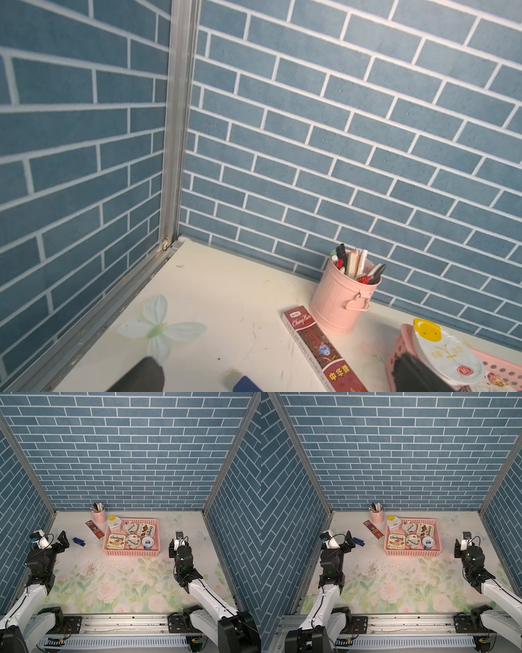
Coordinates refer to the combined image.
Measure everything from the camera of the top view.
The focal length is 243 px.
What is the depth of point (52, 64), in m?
0.235
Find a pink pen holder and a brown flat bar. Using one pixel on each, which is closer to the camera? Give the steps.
Pink pen holder: at (341, 304), depth: about 41.4 cm
Brown flat bar: at (332, 364), depth: about 37.3 cm
Comparison: 37.3 < 41.4
Answer: brown flat bar
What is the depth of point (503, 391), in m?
0.363
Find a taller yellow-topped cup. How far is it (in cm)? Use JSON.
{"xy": [444, 356], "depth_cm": 32.6}
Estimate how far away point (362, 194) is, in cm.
49.9
